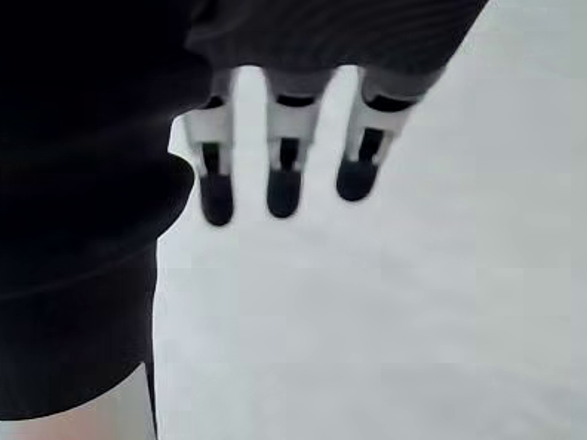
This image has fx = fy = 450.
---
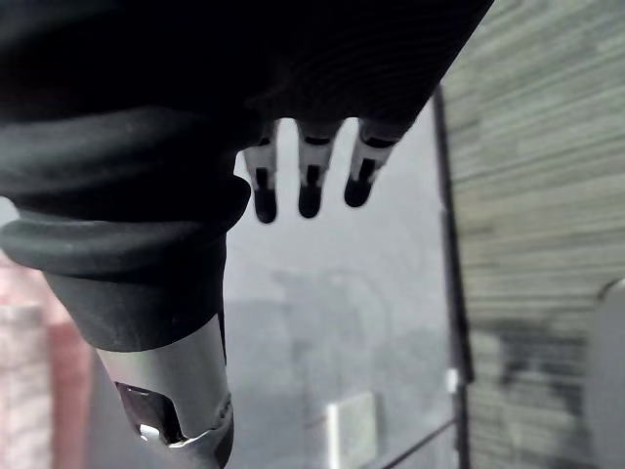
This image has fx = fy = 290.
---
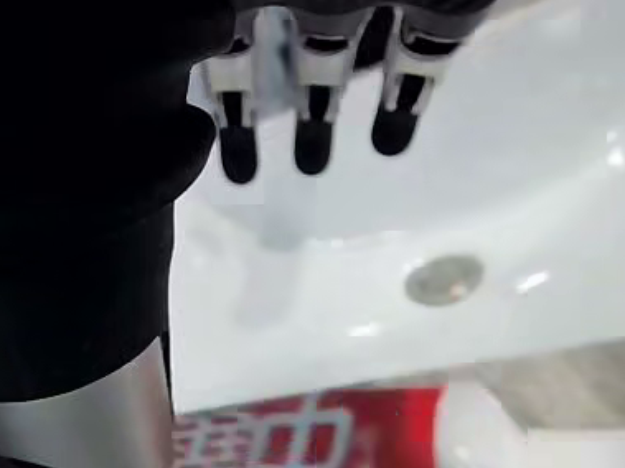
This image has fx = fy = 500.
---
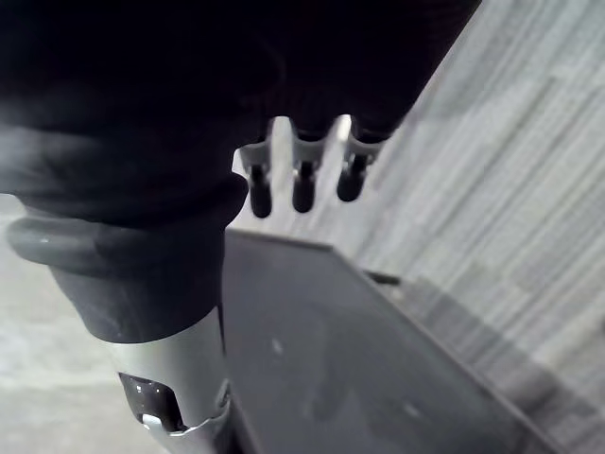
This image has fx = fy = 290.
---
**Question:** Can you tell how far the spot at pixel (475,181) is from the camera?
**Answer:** The depth is 59.2 cm.

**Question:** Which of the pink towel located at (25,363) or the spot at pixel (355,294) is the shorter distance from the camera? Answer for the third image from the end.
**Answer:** It's the pink towel located at (25,363).

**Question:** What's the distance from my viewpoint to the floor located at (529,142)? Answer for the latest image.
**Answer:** The depth is 52.8 cm.

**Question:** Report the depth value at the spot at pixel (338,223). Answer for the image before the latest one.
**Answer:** Depth: 43.2 cm.

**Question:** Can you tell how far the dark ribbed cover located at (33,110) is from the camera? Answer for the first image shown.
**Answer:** Depth: 4.3 cm.

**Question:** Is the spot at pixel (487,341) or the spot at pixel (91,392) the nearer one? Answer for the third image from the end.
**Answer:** It's the spot at pixel (91,392).

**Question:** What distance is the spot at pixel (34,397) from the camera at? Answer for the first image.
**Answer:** That's 5.8 cm.

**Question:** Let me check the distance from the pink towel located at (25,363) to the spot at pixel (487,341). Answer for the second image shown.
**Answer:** Around 65.3 cm, point to point.

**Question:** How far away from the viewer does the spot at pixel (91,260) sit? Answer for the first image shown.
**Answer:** 5.3 cm or so.

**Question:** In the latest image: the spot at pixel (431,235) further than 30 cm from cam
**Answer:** Yes.

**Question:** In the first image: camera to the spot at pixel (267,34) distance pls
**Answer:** Around 7.0 cm.

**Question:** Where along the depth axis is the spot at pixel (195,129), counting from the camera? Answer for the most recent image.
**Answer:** The depth is 5.0 cm.

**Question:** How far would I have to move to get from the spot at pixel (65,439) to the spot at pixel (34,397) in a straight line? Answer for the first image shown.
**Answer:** The distance is about 1.1 cm.

